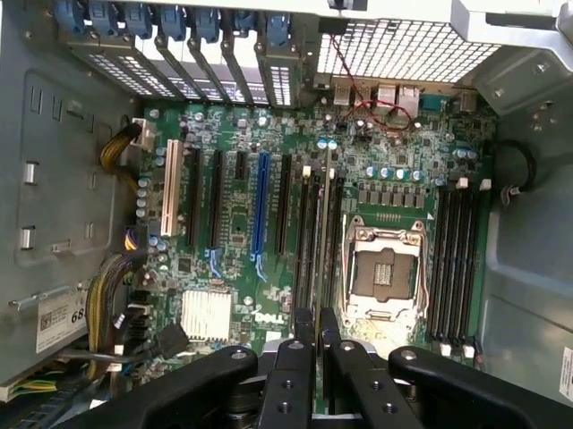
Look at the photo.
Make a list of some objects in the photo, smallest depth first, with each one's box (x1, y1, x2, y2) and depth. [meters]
blue plastic clip: [160, 5, 187, 41], 0.193 m
blue plastic clip: [195, 8, 219, 44], 0.193 m
blue plastic clip: [266, 13, 290, 46], 0.194 m
blue plastic clip: [124, 3, 152, 39], 0.195 m
blue plastic clip: [89, 0, 119, 37], 0.196 m
blue plastic clip: [234, 11, 257, 37], 0.199 m
yellow black cable bundle: [100, 123, 141, 193], 0.254 m
black RAM slot: [459, 193, 483, 340], 0.311 m
black RAM slot: [208, 149, 226, 248], 0.312 m
blue expansion slot: [251, 153, 270, 282], 0.312 m
black RAM slot: [186, 148, 202, 248], 0.314 m
black RAM slot: [235, 151, 248, 181], 0.314 m
black RAM slot: [276, 155, 292, 255], 0.315 m
black RAM slot: [428, 189, 449, 339], 0.317 m
black RAM slot: [322, 177, 345, 307], 0.317 m
black RAM slot: [301, 175, 321, 307], 0.317 m
black RAM slot: [291, 179, 310, 313], 0.318 m
green motherboard: [136, 96, 496, 377], 0.322 m

